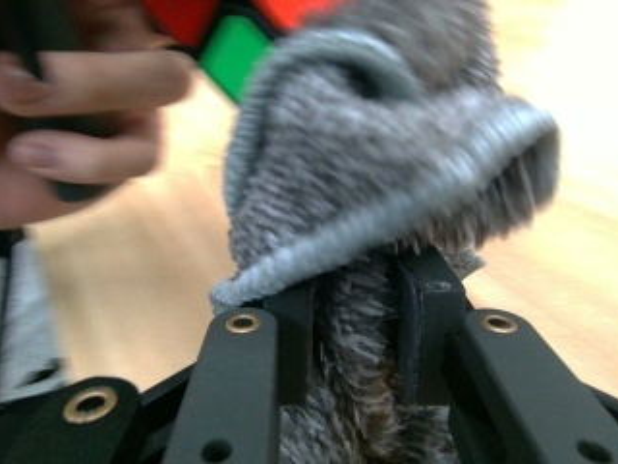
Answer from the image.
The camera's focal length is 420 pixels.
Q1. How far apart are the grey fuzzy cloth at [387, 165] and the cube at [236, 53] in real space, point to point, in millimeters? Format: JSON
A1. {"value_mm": 93}

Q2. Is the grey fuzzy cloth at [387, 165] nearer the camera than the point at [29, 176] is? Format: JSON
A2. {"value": true}

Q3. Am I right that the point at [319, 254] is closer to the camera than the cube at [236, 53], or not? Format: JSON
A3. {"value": true}

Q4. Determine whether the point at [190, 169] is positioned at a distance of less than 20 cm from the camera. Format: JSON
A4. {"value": false}

